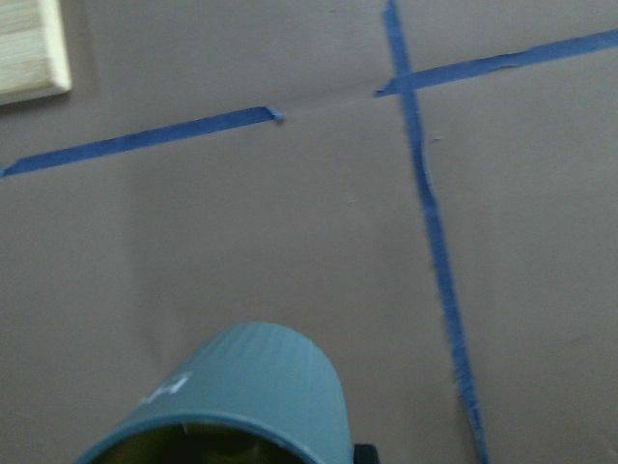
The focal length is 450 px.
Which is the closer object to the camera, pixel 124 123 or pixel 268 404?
pixel 268 404

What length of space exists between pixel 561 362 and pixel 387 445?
11.8cm

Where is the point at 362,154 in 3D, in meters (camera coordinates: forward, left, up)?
(0.276, -0.032, 0.047)

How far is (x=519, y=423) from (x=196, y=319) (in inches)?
8.30

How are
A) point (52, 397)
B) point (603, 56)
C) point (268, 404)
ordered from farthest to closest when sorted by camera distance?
point (52, 397) > point (603, 56) > point (268, 404)

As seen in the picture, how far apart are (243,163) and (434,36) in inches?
5.50

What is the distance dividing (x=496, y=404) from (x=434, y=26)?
23.4cm

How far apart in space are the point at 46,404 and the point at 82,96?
20.5cm

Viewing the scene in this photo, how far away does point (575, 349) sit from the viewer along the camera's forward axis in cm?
27.0

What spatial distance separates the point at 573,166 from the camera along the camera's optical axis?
0.266 metres

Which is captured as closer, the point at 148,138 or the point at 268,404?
the point at 268,404

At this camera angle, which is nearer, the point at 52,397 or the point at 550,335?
the point at 550,335

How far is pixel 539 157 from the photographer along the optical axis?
0.878 feet

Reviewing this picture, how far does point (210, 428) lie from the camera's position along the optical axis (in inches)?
6.62

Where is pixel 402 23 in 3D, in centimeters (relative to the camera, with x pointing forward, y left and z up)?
(27.1, -5.6, 12.6)

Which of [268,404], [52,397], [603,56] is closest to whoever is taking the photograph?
[268,404]

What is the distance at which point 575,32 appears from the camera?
26.4cm

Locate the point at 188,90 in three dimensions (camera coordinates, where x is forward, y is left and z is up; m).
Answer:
(0.283, 0.077, 0.089)

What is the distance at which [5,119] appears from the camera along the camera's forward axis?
293mm

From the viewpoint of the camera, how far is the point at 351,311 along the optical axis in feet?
0.915

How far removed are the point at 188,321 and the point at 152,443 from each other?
13.6 centimetres

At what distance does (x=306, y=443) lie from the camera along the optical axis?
106 mm

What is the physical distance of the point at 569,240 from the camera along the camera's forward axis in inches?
10.55
